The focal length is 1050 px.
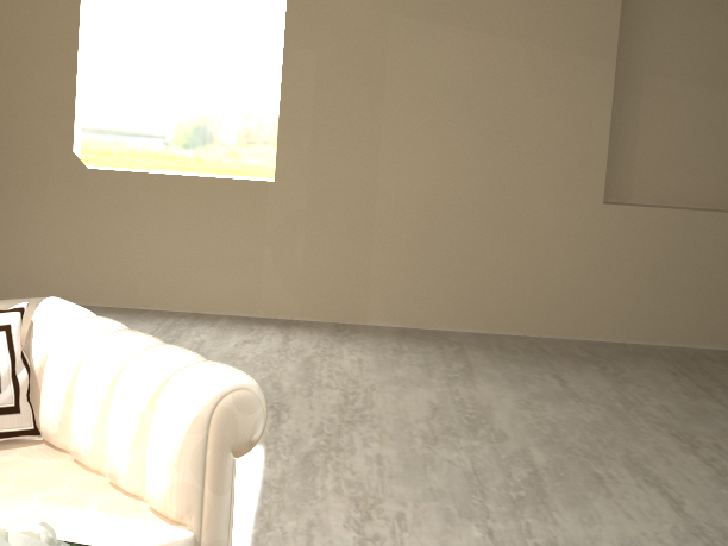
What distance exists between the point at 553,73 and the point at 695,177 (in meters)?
0.83

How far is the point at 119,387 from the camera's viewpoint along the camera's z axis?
61.8 inches

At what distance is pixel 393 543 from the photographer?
2.35 m

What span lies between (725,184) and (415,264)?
1.45m

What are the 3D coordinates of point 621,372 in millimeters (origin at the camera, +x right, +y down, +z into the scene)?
(990, 381, 4184)

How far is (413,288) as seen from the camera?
4694 mm

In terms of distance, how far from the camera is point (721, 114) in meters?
4.79

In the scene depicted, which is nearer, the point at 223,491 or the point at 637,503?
the point at 223,491

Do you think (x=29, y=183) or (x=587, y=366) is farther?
(x=29, y=183)

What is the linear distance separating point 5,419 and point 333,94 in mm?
3068

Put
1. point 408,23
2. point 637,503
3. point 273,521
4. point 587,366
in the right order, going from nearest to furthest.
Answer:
point 273,521 → point 637,503 → point 587,366 → point 408,23

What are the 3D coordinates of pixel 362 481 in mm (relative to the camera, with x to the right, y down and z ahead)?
(-7, 525, 2721)

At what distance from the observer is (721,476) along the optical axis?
3.02 metres

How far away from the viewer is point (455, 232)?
4668 millimetres

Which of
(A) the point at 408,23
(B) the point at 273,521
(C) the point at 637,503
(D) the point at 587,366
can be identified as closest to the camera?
(B) the point at 273,521

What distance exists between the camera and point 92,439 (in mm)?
1619

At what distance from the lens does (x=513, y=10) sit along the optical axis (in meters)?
4.53

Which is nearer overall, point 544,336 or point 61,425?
point 61,425

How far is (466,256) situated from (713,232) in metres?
1.08

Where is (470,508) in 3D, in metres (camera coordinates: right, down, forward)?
(0.25, 0.56, 2.60)

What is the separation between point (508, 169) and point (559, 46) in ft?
1.88

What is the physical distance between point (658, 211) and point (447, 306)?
3.30ft

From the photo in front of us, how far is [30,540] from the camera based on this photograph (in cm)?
52
